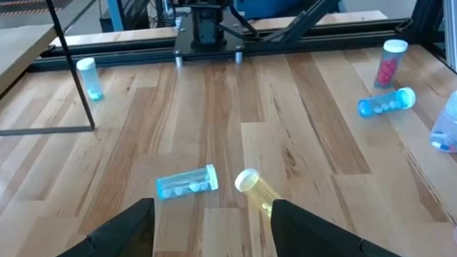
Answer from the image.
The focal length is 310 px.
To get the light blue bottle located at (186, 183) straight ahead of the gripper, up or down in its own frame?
down
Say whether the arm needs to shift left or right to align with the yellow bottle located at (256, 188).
right
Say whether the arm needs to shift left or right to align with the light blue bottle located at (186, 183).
left
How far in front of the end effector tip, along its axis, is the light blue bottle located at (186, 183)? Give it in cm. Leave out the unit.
20.4
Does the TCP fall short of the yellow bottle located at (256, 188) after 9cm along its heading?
Yes
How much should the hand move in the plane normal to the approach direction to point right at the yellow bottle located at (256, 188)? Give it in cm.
5.4 to the right, 7.7 down
